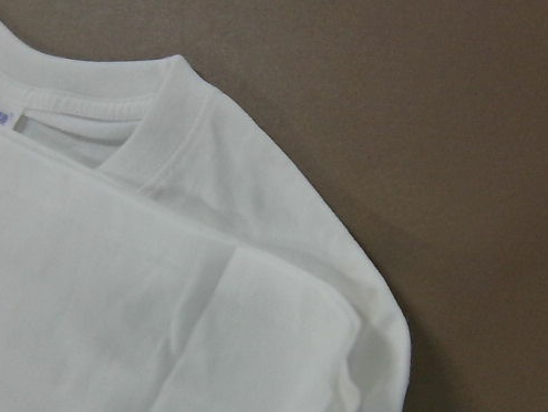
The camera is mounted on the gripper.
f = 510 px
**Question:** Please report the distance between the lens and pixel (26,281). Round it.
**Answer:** 23 cm

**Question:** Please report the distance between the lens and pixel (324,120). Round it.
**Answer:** 21 cm

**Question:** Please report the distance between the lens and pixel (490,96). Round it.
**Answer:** 19 cm

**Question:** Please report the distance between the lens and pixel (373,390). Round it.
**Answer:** 18 cm

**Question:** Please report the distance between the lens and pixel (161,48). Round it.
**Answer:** 23 cm

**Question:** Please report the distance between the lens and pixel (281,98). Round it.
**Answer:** 21 cm

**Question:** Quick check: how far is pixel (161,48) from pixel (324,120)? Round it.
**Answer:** 8 cm

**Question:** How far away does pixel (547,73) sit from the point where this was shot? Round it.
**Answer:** 19 cm

